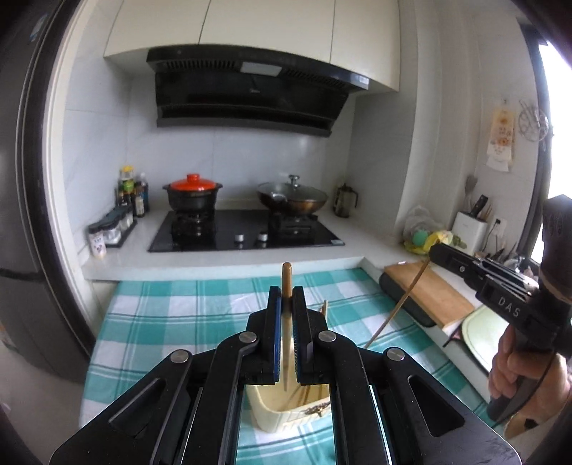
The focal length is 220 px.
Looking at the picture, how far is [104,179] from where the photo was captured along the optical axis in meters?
0.67

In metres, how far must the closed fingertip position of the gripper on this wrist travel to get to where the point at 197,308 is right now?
0.50

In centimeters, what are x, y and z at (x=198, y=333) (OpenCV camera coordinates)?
(-20.4, 23.1, 46.4)

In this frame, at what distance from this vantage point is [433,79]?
0.66m

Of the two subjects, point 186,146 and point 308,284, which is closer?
point 308,284

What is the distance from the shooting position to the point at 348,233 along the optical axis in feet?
3.34

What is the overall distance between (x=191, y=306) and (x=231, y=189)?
74.0 centimetres

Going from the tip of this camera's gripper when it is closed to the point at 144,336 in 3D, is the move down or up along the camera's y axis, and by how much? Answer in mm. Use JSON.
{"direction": "down", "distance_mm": 204}

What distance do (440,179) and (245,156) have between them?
984 mm

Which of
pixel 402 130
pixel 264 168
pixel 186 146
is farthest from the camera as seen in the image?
pixel 264 168

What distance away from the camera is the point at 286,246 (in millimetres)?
821

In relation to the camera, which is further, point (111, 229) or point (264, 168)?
point (264, 168)

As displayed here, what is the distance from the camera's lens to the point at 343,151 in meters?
1.23

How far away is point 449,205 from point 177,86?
129.2 centimetres

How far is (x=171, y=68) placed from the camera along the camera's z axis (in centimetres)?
58.5

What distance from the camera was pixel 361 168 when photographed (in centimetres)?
113.1

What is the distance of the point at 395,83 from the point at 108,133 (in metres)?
1.29

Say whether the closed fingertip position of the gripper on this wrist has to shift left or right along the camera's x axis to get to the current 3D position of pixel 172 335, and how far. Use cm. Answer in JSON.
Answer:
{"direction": "left", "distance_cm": 26.5}

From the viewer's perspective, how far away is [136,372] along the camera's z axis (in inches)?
12.60

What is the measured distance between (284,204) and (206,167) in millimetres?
503

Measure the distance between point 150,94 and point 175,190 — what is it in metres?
0.60

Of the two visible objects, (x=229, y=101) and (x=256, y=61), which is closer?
(x=256, y=61)

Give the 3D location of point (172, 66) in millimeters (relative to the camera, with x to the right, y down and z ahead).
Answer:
(-423, -647, 570)

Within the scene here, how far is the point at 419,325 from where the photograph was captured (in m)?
0.53

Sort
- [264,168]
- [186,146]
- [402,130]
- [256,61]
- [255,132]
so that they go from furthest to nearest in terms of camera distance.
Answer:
[264,168] > [255,132] > [186,146] > [402,130] > [256,61]

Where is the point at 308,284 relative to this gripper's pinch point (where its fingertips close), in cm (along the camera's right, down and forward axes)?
(8.0, 11.8, 57.0)

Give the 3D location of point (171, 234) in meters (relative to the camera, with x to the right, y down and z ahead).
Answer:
(-0.439, -0.011, 0.783)
